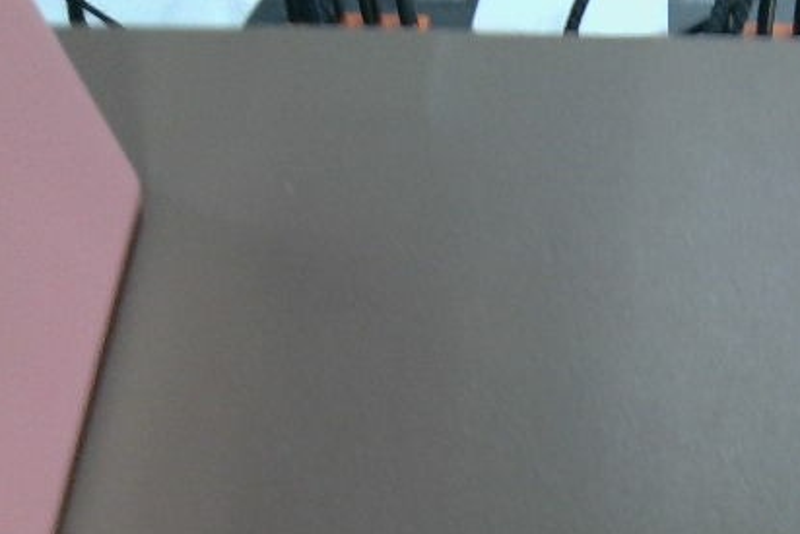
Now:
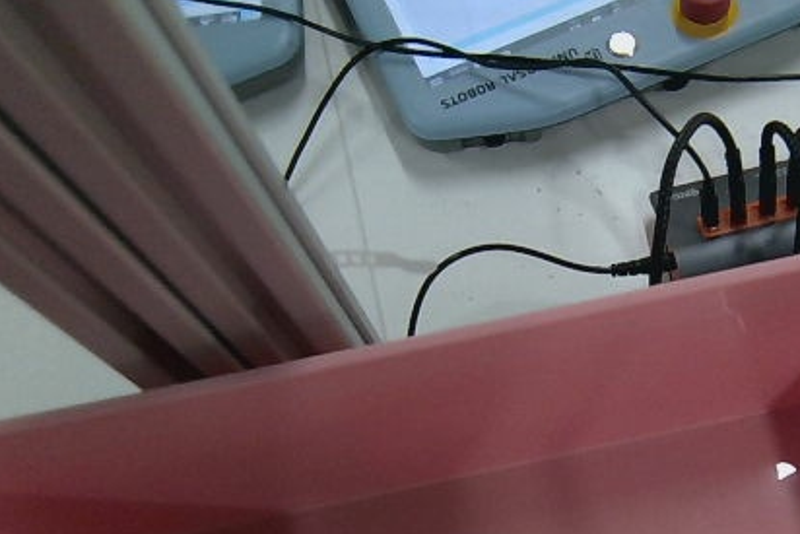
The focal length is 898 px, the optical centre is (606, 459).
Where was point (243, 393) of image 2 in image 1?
out of view
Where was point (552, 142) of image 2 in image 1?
out of view
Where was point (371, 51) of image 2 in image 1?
out of view
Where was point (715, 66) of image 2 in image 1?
out of view
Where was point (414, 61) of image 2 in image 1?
out of view
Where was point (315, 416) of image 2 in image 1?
out of view
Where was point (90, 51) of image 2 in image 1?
out of view
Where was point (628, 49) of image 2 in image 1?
out of view
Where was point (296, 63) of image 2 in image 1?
out of view
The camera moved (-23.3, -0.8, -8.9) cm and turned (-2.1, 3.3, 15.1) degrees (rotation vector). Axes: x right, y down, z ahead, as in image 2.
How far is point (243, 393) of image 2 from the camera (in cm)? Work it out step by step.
Same point in image 1: out of view, so can't triangulate
Depth by eye ≈ 24.3 cm
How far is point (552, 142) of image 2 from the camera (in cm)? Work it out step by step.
Same point in image 1: out of view, so can't triangulate
Depth by eye ≈ 51.8 cm
